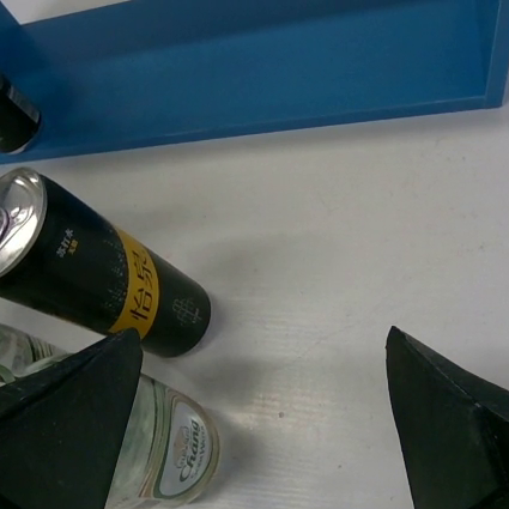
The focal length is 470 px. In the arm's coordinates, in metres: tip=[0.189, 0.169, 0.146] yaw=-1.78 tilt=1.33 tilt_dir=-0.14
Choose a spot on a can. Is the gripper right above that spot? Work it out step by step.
Can: pixel (30, 244)
Going straight down, the gripper lands at: (342, 419)
Gap right in the picture ≈ -0.098 m
Gap up in the picture ≈ 0.049 m
Picture right, in the arm's axes = (cos(yaw), sin(yaw)) = (cos(-1.78), sin(-1.78)) = (-0.208, -0.978)
Picture up, in the arm's axes = (-sin(yaw), cos(yaw)) = (0.978, -0.208)
Move = gap right * picture right + gap up * picture up = -0.098 * (-0.208, -0.978) + 0.049 * (0.978, -0.208) = (0.068, 0.086) m
New position = tip + move = (0.189, 0.169) + (0.068, 0.086) = (0.257, 0.255) m
Length of the move = sqrt(0.068^2 + 0.086^2) = 0.110 m
Lined up (within 0.02 m)? 0.110 >= 0.02, so no
